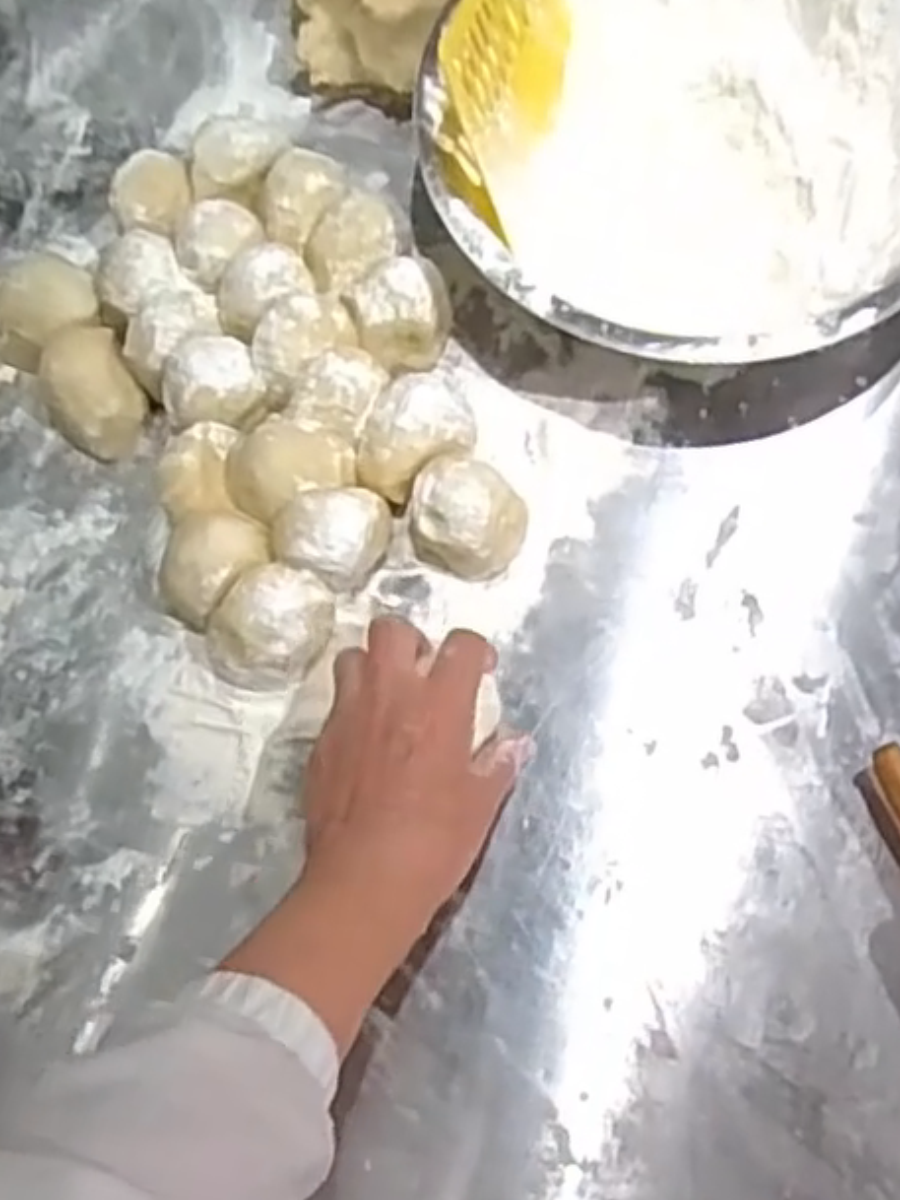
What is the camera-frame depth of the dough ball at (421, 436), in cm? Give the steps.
Edge pixels: (358, 478), (462, 391)
Real size across the view ≈ 6.9 cm
Apparent size = √((462 − 358)² + (478 − 391)²) = 136 px
Focal length ≈ 1200 px
Depth = focal length × real size / apparent size = 1200 × 6.9 / 136 = 60.9 cm
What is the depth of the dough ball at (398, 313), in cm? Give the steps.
Edge pixels: (397, 255), (396, 373)
Real size across the view ≈ 6.2 cm
Apparent size = √((397 − 396)² + (373 − 255)²) = 118 px
Depth = focal length × real size / apparent size = 1200 × 6.2 / 118 = 63.1 cm
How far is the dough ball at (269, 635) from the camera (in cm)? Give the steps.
Edge pixels: (205, 626), (335, 626)
Real size across the view ≈ 6.3 cm
Apparent size = 335 − 205 = 130 px
Depth = focal length × real size / apparent size = 1200 × 6.3 / 130 = 58.2 cm
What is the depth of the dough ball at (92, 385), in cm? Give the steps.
Edge pixels: (97, 324), (97, 460)
Real size across the view ≈ 7.0 cm
Apparent size = 460 − 324 = 136 px
Depth = focal length × real size / apparent size = 1200 × 7.0 / 136 = 61.8 cm
